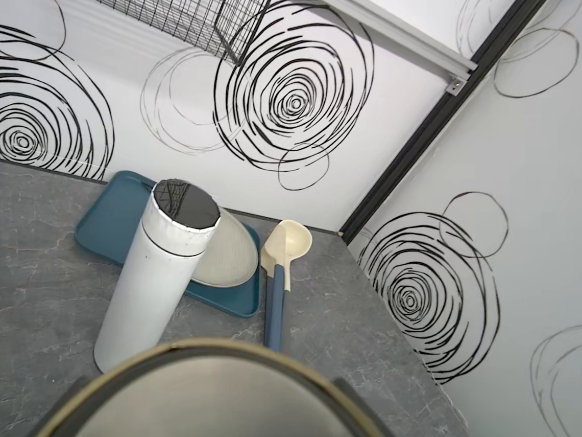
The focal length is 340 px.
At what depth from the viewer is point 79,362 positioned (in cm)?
34.8

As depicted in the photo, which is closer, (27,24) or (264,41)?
(27,24)

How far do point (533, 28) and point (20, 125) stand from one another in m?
0.92

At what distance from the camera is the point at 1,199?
0.42 metres

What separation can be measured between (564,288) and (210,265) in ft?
1.76

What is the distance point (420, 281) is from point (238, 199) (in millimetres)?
413

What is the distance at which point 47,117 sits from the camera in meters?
0.50

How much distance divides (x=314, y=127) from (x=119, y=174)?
1.320ft

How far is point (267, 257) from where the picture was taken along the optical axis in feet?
2.10

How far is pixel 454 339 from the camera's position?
2.427ft

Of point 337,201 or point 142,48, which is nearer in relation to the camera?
point 142,48

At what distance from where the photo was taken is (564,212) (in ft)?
2.11

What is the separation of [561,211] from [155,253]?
641 millimetres

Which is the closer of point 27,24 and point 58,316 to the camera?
point 58,316

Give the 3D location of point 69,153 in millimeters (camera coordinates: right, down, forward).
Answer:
(-404, -111, 548)

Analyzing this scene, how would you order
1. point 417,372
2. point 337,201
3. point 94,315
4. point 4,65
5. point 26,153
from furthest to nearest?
point 337,201, point 417,372, point 26,153, point 4,65, point 94,315

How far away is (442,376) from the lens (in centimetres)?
74.8

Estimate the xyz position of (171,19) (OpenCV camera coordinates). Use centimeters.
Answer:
(-18.6, -29.1, 48.9)

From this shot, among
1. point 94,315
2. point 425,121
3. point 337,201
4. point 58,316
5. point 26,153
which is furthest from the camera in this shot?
point 337,201

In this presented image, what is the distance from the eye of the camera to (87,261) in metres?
0.44

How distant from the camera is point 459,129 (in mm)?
789

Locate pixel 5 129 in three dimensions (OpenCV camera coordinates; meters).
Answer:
(-0.479, -0.140, 0.477)

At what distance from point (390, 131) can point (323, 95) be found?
197 millimetres
